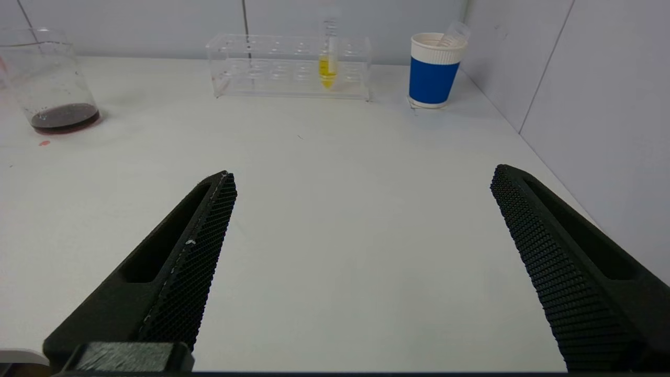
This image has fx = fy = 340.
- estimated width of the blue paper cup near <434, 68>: 6 cm.
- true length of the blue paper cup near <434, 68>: 11 cm.
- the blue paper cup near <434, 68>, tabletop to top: 9 cm.
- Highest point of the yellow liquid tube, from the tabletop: 6 cm.
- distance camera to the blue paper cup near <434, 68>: 46 cm.
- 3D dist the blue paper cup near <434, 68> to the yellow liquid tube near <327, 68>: 15 cm.
